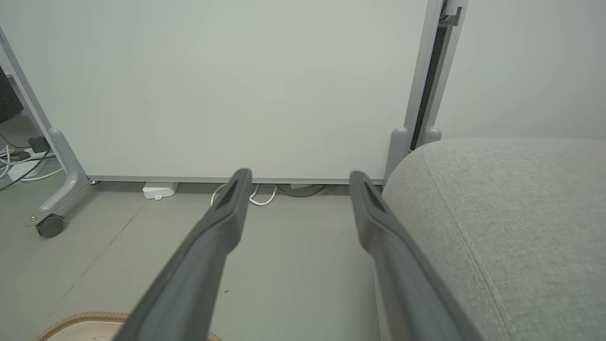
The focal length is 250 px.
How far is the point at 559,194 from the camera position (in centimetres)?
22.5

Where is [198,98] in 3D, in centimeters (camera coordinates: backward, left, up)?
(-61.1, 25.9, 17.8)

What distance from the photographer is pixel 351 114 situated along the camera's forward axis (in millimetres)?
614

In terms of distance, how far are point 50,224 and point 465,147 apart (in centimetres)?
98.9

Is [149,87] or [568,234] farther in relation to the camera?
[149,87]

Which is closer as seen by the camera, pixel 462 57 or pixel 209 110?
pixel 462 57

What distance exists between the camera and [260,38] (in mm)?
526

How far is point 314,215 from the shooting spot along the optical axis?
0.72m

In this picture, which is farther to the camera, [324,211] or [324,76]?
[324,211]

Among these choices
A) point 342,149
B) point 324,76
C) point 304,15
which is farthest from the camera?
point 342,149

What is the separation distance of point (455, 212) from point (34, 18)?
35.50 inches

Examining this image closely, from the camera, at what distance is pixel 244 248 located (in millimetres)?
630

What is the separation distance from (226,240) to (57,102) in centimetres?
86.9

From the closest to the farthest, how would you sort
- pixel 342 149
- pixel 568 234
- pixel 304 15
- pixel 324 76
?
pixel 568 234 → pixel 304 15 → pixel 324 76 → pixel 342 149

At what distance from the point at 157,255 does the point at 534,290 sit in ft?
2.31

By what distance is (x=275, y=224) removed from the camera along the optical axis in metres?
0.70

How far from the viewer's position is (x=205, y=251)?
70mm

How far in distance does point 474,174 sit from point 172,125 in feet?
2.21

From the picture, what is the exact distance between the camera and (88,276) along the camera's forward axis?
573 millimetres

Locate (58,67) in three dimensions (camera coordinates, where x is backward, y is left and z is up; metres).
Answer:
(-0.583, 0.607, 0.255)

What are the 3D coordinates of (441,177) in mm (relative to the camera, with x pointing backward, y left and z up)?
(-296, -165, -8)

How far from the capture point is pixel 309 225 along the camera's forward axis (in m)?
0.69

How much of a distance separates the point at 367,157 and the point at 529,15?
0.45 meters
